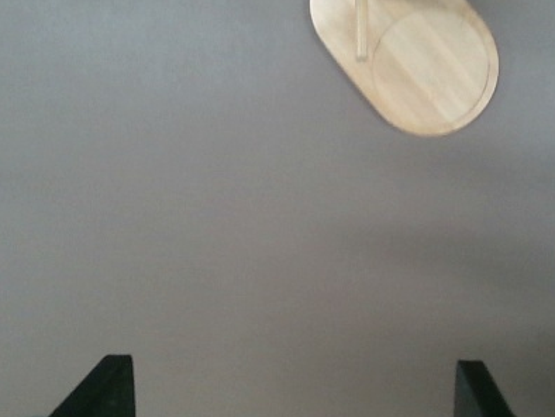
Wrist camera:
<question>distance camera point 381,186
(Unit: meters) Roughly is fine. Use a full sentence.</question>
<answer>Measured from the camera, point 381,186 is 0.58 m away.</answer>
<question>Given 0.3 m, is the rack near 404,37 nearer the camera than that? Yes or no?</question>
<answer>No.</answer>
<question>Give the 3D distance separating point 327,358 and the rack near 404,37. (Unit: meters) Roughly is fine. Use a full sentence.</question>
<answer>In the real scene, point 327,358 and the rack near 404,37 are separated by 0.36 m, point to point.</answer>
